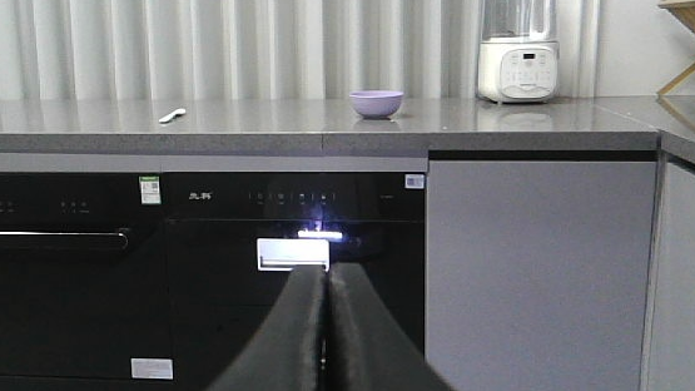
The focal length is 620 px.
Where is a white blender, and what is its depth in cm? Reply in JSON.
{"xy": [517, 73], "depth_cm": 165.0}
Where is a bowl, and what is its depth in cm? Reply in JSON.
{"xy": [372, 104], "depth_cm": 144.3}
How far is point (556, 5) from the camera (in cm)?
165.1
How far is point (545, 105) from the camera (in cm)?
164.9
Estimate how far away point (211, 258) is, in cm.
139.9
